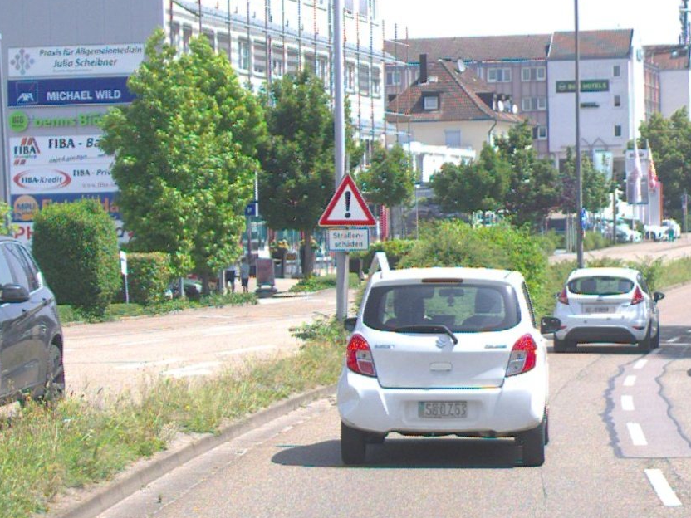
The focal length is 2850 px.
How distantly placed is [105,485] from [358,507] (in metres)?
1.60

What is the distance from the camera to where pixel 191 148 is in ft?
258

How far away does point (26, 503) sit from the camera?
15591 millimetres

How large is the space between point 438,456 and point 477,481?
89.6 inches

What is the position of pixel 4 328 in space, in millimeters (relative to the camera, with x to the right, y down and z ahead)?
(-2794, 564, 23369)

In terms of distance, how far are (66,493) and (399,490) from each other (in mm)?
3315

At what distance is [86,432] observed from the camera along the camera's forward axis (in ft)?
67.2

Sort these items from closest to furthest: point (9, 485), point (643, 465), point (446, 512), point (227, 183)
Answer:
point (9, 485)
point (446, 512)
point (643, 465)
point (227, 183)

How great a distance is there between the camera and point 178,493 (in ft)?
61.6

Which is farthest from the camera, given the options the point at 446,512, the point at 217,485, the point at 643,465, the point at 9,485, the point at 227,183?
the point at 227,183

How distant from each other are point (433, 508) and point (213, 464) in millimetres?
3613

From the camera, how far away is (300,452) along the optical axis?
75.0 feet

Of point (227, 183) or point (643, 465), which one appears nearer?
point (643, 465)

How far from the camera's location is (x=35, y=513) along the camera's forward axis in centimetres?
1551

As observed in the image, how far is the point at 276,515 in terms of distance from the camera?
17385mm

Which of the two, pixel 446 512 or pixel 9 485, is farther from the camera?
pixel 446 512

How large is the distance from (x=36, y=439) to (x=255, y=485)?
184cm

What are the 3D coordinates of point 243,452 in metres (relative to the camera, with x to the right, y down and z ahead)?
(-0.82, 1.54, 22.88)

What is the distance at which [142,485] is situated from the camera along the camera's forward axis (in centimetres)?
1844

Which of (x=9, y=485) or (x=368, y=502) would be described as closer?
(x=9, y=485)

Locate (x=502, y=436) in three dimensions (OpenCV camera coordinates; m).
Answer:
(1.17, 1.32, 21.26)

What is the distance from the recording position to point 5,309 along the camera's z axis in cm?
2372

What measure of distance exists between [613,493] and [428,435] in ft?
8.81
